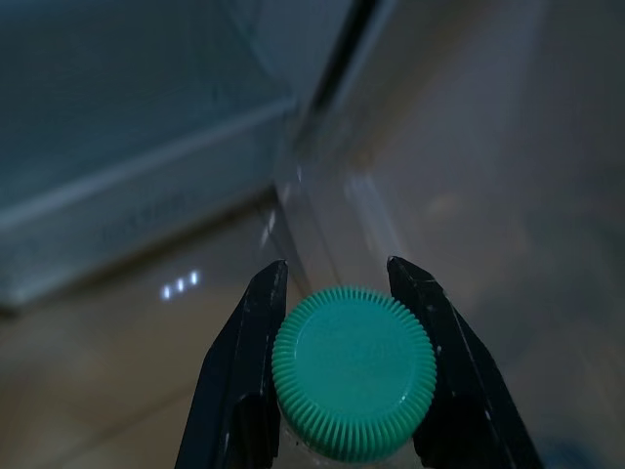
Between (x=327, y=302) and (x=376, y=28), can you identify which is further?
(x=376, y=28)

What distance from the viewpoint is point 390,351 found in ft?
0.233

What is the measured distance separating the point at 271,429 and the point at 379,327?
0.028 metres

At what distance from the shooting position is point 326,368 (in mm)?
70

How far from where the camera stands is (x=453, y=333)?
0.081 m

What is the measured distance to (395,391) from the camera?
67 millimetres

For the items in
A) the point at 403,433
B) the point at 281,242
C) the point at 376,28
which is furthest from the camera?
the point at 281,242

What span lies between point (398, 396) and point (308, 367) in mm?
16

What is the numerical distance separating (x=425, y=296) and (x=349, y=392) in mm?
30

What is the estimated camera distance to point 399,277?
0.328ft

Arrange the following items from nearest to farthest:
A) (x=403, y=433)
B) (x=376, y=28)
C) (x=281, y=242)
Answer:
(x=403, y=433) → (x=376, y=28) → (x=281, y=242)

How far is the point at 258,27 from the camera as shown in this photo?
0.530 m

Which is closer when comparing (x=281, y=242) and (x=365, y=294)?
(x=365, y=294)

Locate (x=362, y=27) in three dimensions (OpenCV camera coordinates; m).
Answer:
(0.043, -0.186, 0.358)

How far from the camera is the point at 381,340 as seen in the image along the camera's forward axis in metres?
0.073

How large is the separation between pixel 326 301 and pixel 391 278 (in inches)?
1.46

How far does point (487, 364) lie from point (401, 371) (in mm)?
19

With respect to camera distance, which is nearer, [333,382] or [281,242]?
[333,382]

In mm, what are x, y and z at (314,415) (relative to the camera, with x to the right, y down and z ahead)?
(0, 30, 65)

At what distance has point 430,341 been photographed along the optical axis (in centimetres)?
8.1

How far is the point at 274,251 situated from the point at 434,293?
725 mm

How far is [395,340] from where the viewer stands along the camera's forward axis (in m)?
0.072

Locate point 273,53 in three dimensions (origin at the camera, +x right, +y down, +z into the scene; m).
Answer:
(-0.055, -0.239, 0.526)
